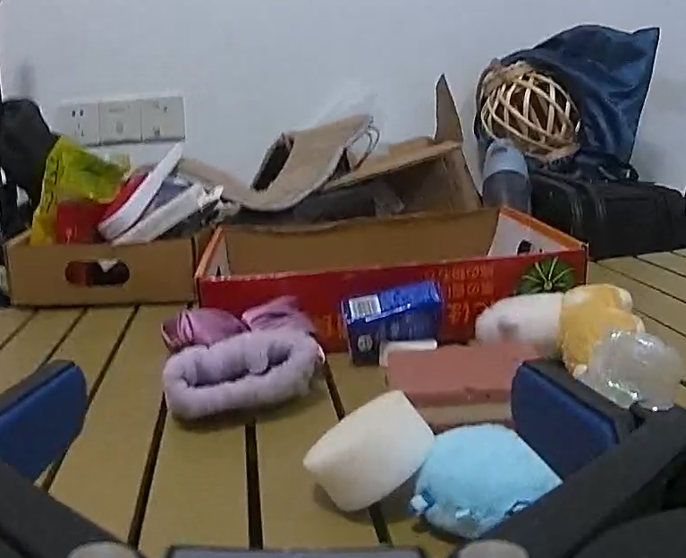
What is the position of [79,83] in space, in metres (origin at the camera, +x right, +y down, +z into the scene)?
(-0.523, -0.380, 1.209)

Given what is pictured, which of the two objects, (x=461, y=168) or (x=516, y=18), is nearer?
(x=461, y=168)

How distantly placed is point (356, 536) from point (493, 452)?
2.97 inches

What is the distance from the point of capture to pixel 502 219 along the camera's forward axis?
2.442 feet

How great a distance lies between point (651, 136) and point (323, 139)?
83.3 cm

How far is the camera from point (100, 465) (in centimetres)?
37.2

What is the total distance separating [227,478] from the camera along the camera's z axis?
359 millimetres

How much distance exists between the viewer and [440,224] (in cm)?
75.7

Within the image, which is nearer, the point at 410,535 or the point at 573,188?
the point at 410,535

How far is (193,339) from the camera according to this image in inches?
18.08

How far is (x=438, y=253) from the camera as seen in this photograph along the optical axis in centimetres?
76.4

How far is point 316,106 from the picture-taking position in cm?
127.3

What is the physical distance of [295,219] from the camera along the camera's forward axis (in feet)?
2.626

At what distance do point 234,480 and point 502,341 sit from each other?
22.2cm

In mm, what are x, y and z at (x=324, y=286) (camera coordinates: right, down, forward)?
(-15, 6, 526)

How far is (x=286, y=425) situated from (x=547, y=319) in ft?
0.656

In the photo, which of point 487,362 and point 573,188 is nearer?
point 487,362

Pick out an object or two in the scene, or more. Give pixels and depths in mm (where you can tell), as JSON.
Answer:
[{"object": "light blue plush", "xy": [484, 478], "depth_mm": 287}, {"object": "slatted table", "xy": [100, 379]}, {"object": "pink sponge block", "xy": [453, 375], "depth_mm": 407}, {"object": "clear crumpled bag", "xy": [636, 366]}, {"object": "fuzzy purple band", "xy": [238, 375]}, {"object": "red cardboard box", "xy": [394, 272], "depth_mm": 529}]
